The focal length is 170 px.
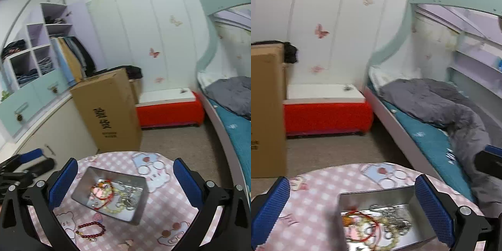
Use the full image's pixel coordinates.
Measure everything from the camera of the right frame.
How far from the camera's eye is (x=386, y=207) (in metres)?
0.274

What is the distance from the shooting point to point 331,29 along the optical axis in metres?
1.207

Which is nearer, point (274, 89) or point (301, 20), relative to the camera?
point (274, 89)

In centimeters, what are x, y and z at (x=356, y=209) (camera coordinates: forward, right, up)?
(25.0, -2.9, -13.9)

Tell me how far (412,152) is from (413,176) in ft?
2.313

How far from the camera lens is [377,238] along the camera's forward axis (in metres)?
0.219

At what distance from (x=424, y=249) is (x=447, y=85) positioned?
5.473 feet

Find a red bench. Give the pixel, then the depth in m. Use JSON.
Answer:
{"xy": [327, 116], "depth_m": 1.273}

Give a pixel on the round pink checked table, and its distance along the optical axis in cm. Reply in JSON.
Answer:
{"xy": [308, 246], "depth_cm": 18.1}

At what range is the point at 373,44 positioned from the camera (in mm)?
1442

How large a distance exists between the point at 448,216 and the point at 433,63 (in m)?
2.044

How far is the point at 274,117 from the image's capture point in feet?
2.446

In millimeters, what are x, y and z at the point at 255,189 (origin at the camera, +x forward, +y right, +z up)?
(822, -780, -422)

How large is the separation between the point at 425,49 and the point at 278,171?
6.019 feet

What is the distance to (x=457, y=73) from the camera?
1923mm

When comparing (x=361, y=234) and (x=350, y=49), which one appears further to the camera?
(x=350, y=49)

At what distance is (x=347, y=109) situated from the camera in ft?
4.313

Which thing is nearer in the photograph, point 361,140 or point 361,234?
point 361,234

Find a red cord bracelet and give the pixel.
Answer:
(365, 228)

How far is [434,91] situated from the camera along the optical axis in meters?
1.468

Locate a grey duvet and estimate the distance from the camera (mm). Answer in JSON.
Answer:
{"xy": [446, 105], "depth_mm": 1146}

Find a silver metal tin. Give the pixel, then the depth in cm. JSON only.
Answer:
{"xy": [405, 197], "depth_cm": 26.9}
